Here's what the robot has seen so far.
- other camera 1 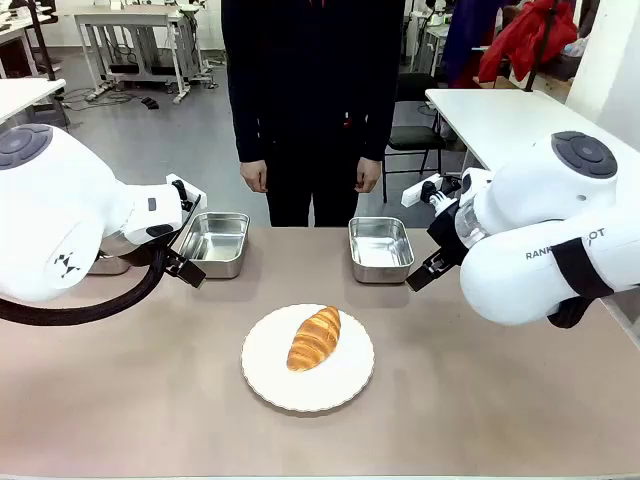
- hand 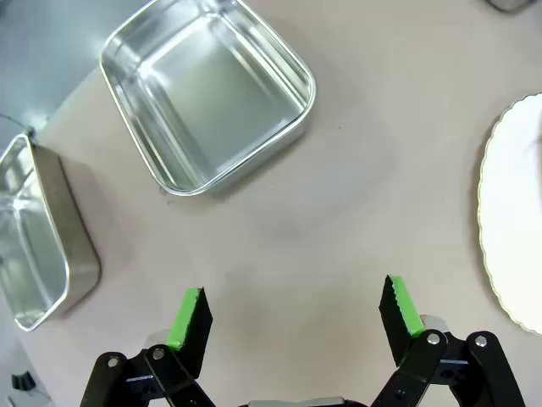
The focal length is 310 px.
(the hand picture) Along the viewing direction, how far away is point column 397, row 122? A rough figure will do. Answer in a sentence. Point column 397, row 122 has a depth from the camera of 231 millimeters.
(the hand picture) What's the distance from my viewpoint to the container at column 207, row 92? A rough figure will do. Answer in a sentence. From the lens, the container at column 207, row 92 is about 258 millimeters away.
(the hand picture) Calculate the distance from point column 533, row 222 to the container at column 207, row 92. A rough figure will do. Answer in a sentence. A string stretched from point column 533, row 222 to the container at column 207, row 92 would measure 309 millimeters.
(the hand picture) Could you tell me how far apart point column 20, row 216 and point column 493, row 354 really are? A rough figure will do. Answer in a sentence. Point column 493, row 354 lies at a distance from point column 20, row 216 of about 446 millimeters.
